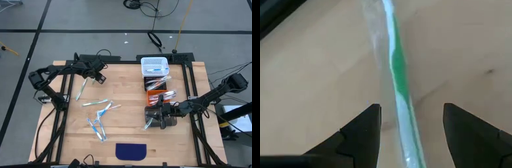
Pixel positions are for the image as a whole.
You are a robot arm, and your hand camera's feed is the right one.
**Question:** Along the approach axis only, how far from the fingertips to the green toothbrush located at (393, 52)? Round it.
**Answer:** ~4 cm.

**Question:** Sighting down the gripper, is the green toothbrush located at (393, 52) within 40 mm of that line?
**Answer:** Yes.

